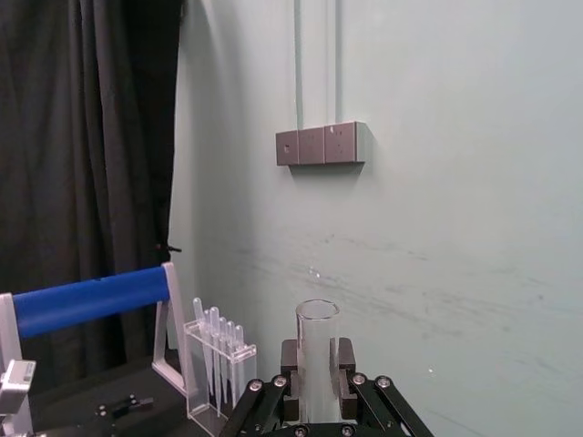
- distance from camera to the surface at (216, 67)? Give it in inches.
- 49.7 in.
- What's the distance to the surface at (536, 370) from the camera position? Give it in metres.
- 0.596 m.
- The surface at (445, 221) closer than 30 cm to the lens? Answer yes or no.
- No.
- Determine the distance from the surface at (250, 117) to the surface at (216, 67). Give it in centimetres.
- 28.0 cm.
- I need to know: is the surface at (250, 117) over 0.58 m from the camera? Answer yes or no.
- Yes.
